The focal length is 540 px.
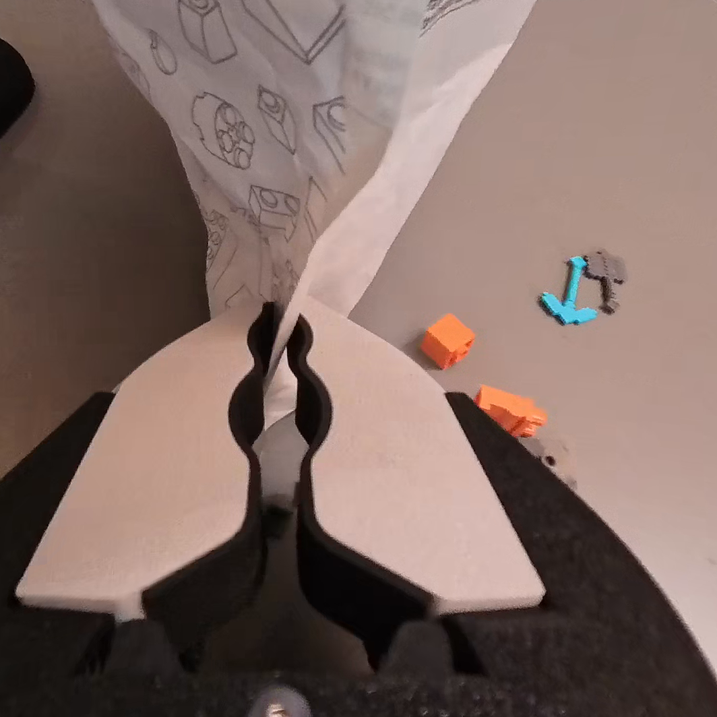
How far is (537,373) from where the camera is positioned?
202mm

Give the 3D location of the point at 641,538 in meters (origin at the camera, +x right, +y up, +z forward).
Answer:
(0.080, -0.052, 0.175)

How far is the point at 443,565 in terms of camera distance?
70 mm

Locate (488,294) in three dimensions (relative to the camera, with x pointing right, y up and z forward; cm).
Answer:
(4.8, 2.6, 22.0)

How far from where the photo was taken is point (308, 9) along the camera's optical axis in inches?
2.91

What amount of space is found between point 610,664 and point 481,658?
1.3cm

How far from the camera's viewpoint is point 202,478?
0.08 meters

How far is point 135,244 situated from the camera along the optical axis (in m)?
0.21

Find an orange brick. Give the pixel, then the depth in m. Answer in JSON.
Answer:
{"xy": [447, 341], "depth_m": 0.189}

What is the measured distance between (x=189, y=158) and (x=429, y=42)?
0.06m

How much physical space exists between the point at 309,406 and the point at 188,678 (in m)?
0.06

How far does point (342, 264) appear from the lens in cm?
11.8

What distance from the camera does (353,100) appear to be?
0.264 ft

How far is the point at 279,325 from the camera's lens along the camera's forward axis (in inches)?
4.38

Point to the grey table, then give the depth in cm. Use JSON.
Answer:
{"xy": [650, 183], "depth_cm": 26.7}
